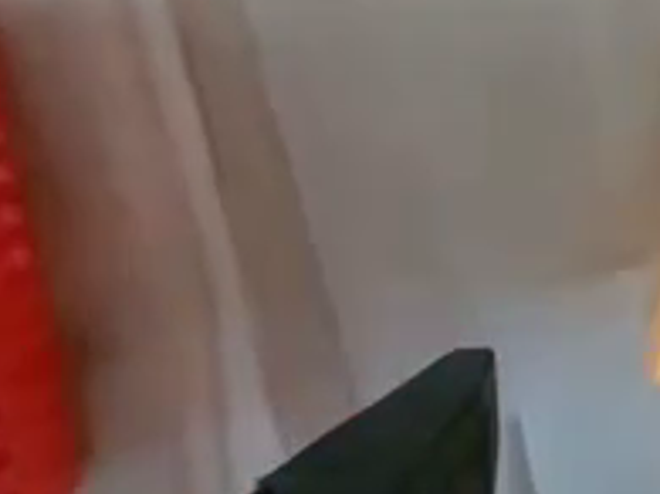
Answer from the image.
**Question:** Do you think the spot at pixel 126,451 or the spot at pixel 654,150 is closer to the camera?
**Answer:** spot at pixel 654,150

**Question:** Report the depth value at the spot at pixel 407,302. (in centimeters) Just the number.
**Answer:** 20.8

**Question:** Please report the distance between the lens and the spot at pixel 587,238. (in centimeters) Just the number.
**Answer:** 19.7

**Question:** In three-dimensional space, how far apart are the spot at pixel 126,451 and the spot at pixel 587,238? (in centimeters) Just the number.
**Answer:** 9.6

